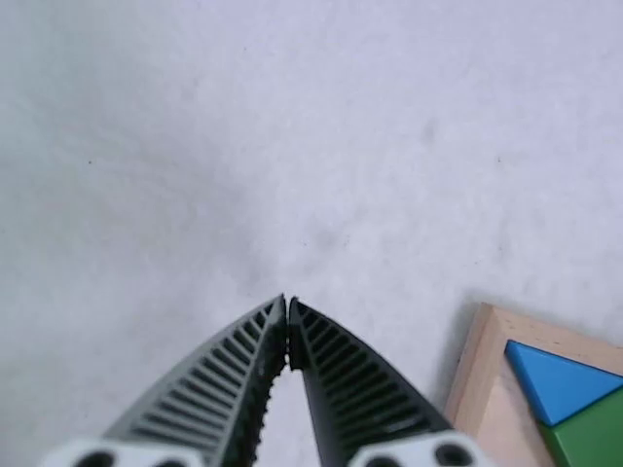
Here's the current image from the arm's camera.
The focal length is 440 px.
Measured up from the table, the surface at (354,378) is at 58 millimeters.
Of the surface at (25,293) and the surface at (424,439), the surface at (25,293) is lower.
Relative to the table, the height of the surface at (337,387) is 59 millimeters.
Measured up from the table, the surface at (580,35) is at 0 millimeters.
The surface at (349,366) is 55 millimeters above the table.
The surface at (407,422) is 70 millimeters above the table.
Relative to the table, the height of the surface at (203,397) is 62 millimeters.
